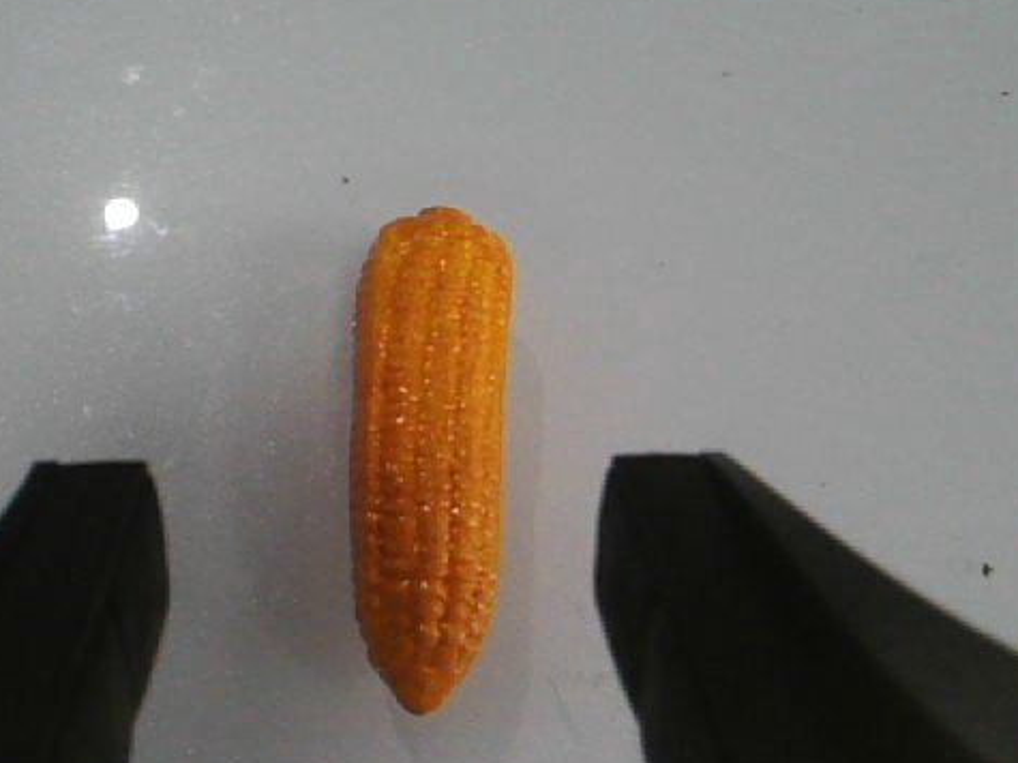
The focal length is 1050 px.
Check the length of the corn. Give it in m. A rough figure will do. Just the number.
0.14
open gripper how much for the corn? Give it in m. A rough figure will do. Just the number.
0.04
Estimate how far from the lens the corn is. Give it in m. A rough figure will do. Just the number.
0.29
